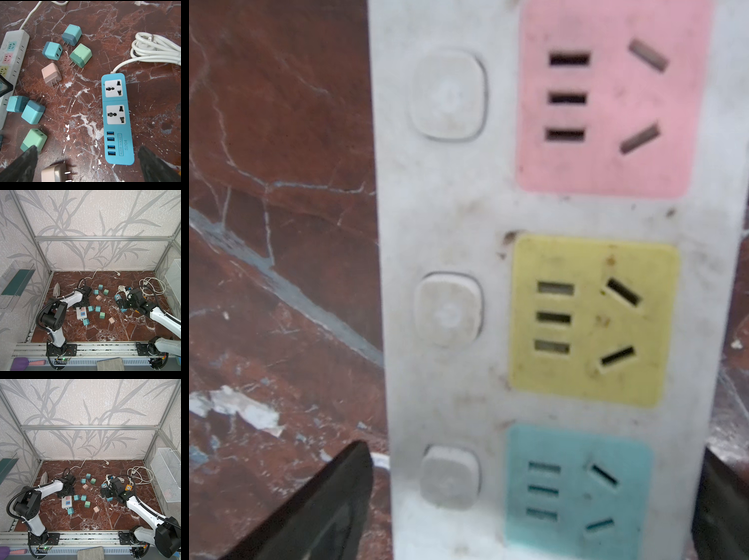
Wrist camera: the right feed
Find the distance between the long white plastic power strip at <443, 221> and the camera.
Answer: 7.5cm
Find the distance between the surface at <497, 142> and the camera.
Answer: 6.8cm
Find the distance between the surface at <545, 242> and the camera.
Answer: 6.9cm
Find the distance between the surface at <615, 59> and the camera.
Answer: 5.7cm
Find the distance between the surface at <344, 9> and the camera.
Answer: 10.3cm
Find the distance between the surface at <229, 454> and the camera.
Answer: 16.0cm
